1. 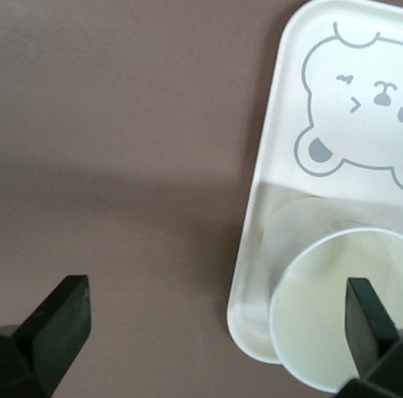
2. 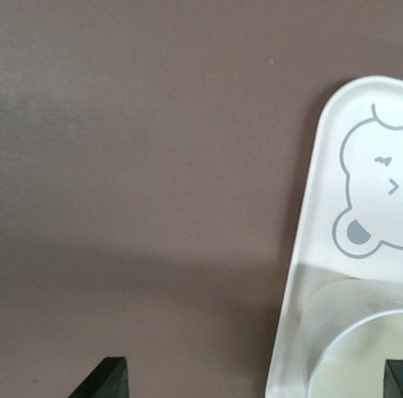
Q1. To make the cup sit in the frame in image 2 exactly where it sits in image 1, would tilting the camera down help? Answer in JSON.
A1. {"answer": "yes"}

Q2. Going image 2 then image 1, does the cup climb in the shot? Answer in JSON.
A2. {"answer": "yes"}

